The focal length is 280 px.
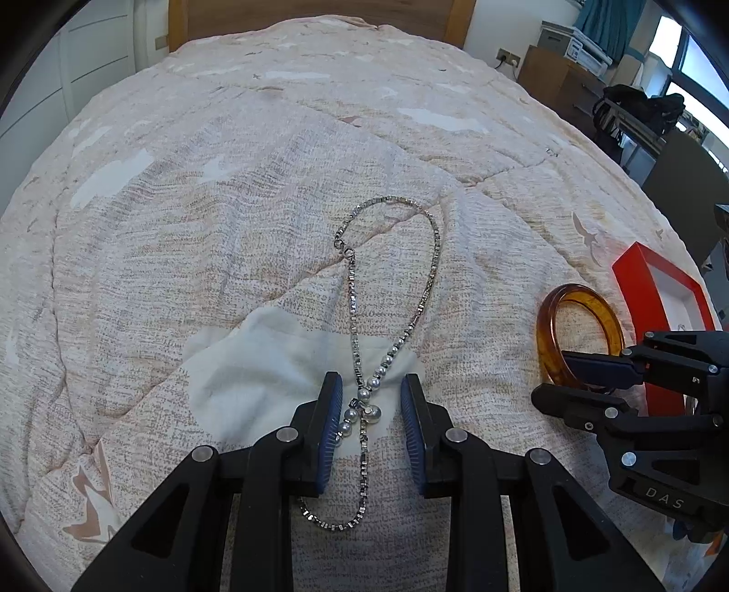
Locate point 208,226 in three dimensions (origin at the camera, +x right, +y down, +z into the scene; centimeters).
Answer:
(-8.5, -4.4, 12.6)

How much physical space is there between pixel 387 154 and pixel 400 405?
0.605 ft

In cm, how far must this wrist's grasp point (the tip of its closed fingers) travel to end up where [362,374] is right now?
3.2

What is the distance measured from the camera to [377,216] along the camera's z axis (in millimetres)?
149

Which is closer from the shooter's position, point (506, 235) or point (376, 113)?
point (506, 235)

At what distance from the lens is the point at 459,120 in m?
0.29

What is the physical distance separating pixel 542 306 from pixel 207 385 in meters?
0.16

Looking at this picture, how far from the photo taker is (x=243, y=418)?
0.08 m

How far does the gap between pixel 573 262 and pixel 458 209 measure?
9.6cm

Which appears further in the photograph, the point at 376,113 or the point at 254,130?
the point at 376,113

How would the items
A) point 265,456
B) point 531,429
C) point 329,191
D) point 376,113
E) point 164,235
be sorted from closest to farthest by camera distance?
point 265,456 < point 531,429 < point 164,235 < point 329,191 < point 376,113

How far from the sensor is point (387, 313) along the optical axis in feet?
0.38

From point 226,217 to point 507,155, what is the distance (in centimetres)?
29.0

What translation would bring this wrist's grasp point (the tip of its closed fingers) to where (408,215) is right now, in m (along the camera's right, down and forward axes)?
(0.022, -0.089, 0.023)

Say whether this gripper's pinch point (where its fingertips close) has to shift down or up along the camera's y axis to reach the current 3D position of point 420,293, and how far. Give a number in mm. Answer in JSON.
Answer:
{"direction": "up", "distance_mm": 42}

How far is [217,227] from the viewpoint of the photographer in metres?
0.13

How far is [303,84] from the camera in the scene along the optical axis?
0.30m

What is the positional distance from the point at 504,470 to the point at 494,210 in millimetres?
167

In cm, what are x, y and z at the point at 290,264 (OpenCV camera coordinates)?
(-3.6, -2.1, 12.1)

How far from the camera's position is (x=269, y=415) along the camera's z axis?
0.281 feet

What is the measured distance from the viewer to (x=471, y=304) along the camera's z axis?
0.12m

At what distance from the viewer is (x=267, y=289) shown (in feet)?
0.37

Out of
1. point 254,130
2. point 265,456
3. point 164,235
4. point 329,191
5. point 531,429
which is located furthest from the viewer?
point 254,130

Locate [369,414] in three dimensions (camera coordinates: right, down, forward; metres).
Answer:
(-0.001, 0.036, 0.094)

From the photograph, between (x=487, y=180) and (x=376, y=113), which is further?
(x=376, y=113)

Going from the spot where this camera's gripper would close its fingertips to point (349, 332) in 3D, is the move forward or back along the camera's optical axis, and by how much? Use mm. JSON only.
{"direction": "back", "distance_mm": 22}
